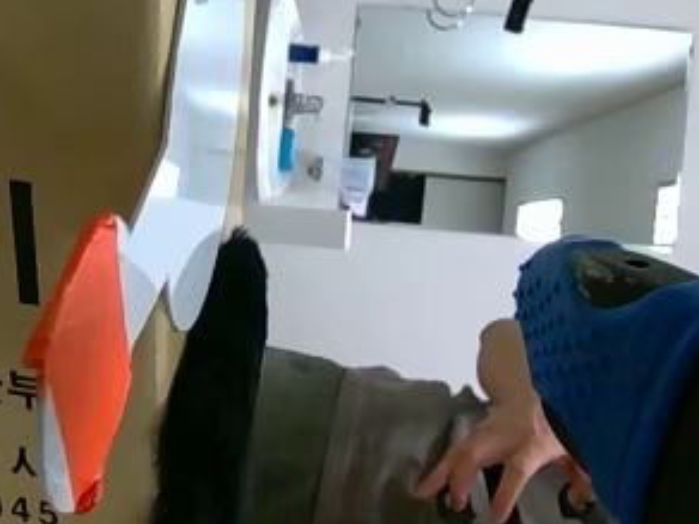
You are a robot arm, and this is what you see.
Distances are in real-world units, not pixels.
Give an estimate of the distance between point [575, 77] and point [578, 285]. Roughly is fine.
roughly 9 feet
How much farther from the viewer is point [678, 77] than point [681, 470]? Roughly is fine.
roughly 8 feet
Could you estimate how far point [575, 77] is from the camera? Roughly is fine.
roughly 9 feet
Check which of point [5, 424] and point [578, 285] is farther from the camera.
point [5, 424]
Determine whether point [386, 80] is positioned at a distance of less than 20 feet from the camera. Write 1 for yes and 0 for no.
1
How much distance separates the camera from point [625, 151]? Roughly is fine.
roughly 9 feet
